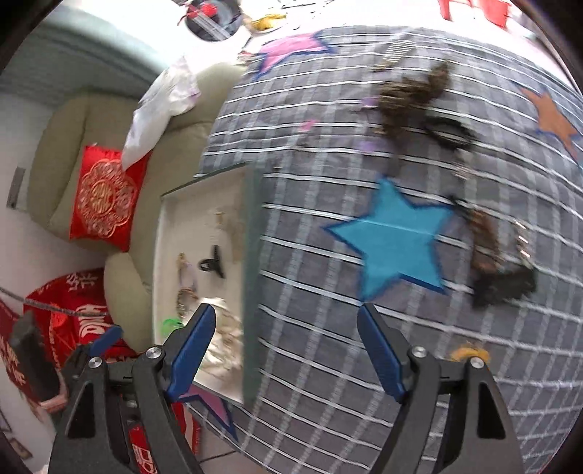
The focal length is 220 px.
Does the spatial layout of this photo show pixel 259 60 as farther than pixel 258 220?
Yes

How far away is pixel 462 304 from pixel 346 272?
0.121 metres

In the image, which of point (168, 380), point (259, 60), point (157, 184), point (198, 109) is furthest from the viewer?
point (157, 184)

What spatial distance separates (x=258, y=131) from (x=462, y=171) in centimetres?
26.9

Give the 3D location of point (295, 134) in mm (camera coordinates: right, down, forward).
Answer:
(13, -146, 261)

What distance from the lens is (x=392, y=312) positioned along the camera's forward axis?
0.606ft

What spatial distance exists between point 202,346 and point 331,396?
0.574ft

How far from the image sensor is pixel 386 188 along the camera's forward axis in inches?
7.93

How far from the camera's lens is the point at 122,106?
0.662 m

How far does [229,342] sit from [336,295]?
12.9 cm

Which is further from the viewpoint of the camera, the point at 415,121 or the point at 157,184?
the point at 157,184

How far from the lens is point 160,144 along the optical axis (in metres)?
0.630

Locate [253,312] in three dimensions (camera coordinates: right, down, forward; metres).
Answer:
(-0.036, 0.070, 0.240)

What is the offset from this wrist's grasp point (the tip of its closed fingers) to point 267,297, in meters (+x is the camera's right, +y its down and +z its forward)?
(-0.021, 0.018, 0.120)

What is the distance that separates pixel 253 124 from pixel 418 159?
0.779 feet

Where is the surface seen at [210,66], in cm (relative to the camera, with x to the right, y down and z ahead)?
(-23.6, -57.3, 49.7)

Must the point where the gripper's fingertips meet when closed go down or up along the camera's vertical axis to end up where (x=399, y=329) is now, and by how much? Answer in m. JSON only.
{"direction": "down", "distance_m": 0.037}

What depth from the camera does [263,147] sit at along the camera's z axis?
11.09 inches

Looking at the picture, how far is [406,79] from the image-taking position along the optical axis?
0.504 ft

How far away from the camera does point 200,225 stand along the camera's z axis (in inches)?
12.49

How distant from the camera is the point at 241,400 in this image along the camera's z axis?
212mm

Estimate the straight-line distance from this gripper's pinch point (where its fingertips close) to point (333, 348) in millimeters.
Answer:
110

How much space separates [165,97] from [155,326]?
638 millimetres

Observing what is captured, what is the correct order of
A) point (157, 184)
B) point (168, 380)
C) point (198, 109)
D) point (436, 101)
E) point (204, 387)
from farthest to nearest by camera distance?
point (157, 184) > point (198, 109) > point (204, 387) > point (436, 101) > point (168, 380)

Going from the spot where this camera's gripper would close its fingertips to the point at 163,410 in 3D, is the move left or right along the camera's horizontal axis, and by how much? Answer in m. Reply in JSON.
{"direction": "left", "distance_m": 0.037}

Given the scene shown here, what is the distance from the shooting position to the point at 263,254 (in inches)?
10.21
